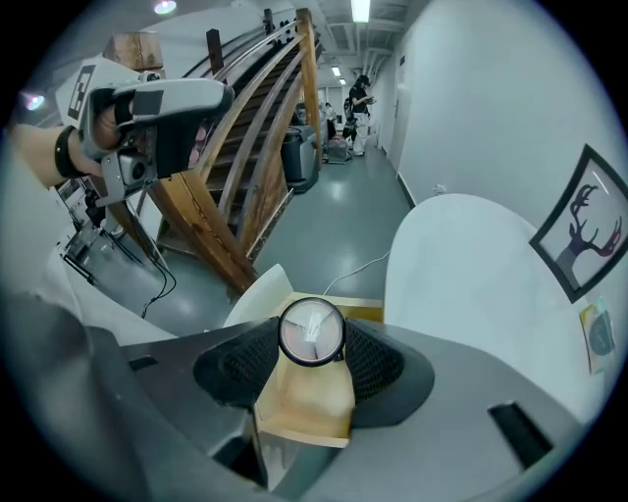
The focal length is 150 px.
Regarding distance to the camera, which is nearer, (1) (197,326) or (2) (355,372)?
(2) (355,372)

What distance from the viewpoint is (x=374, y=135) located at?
10.121 feet

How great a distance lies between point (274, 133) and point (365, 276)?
1.38 m

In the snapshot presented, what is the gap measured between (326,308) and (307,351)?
0.03m

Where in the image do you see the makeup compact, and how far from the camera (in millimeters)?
[311,331], 95 millimeters

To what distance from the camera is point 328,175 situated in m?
2.05

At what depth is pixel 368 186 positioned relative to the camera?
1805 mm

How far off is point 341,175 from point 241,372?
236.1cm

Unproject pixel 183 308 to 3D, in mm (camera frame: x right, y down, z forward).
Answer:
(-961, 449, 833)

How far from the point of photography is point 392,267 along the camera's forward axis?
0.408 ft

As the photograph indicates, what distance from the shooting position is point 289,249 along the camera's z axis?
1185 mm

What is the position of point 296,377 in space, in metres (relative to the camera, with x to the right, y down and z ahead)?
(-0.035, 0.262, 0.238)

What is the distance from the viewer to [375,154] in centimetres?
278.9

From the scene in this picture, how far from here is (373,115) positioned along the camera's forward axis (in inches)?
106.03

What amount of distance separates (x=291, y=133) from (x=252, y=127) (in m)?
0.71

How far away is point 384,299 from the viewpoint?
0.354 feet

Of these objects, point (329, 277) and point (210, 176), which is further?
point (210, 176)

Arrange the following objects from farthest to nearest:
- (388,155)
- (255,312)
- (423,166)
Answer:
(388,155) > (423,166) > (255,312)
